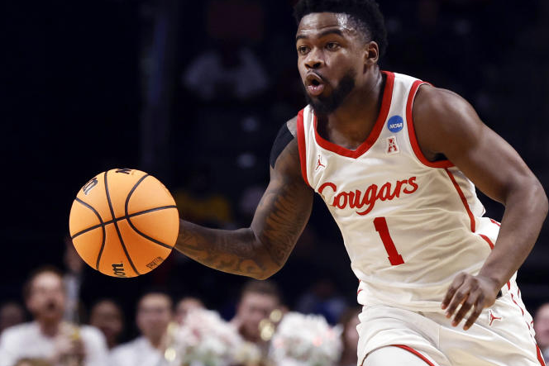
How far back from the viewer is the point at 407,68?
73.1ft

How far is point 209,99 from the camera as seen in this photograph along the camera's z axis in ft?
78.2

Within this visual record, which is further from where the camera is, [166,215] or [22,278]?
[22,278]

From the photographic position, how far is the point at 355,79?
885 centimetres

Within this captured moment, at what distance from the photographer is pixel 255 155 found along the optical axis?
23.9 m

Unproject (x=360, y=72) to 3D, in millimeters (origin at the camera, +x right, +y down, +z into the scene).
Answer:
(332, -430, 8884)

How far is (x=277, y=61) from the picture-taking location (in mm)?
24910

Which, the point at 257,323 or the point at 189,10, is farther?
the point at 189,10

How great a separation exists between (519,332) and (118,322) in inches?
359

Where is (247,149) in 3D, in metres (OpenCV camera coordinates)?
(-0.28, -0.35, 24.17)

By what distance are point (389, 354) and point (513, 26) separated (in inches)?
715

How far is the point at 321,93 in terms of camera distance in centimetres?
881

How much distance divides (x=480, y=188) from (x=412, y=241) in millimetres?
523

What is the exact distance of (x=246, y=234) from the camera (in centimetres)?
973

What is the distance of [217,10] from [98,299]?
4.13 metres

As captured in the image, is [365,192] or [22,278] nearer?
[365,192]

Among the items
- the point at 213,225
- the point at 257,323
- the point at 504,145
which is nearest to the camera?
the point at 504,145

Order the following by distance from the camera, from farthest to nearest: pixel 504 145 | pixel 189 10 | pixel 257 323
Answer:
pixel 189 10
pixel 257 323
pixel 504 145

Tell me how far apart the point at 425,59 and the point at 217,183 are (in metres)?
2.67

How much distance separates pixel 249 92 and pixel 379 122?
14808mm

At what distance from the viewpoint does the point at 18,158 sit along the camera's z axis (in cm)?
2561

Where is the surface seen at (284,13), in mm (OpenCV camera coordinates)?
(111, -1826, 24677)

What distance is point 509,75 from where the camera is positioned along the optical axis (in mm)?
26048
